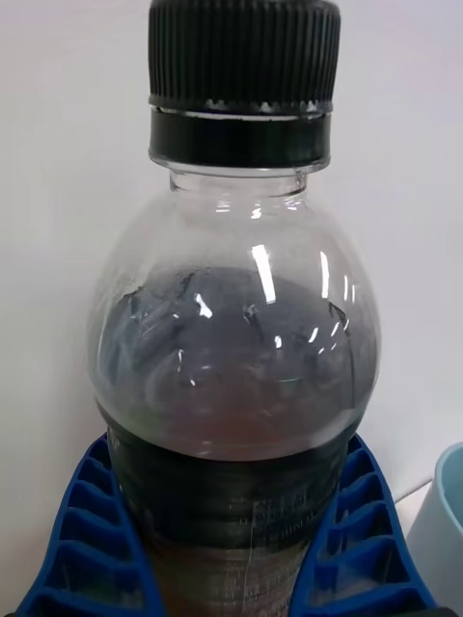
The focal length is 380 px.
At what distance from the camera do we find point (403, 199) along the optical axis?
0.265m

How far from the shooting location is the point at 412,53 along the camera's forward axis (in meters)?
0.222

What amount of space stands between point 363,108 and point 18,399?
24.3 centimetres

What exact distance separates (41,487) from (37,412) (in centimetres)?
5.1

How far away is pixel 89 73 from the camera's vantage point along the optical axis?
0.147 meters

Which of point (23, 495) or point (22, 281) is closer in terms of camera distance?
point (22, 281)

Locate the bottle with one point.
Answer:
(237,337)

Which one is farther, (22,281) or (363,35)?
(363,35)

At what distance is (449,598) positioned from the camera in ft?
0.820

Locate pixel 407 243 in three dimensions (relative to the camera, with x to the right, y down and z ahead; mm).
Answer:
(135, -51, 286)

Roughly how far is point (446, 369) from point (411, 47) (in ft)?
1.024

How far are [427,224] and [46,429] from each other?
294 mm

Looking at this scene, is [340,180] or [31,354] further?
[340,180]

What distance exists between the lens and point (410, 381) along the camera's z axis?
0.374 metres

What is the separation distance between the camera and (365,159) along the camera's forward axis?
0.234 metres

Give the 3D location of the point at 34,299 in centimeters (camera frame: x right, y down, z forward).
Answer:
(-8.7, -0.5, 16.8)

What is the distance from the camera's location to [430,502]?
0.949 ft

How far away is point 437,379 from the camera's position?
0.404 m
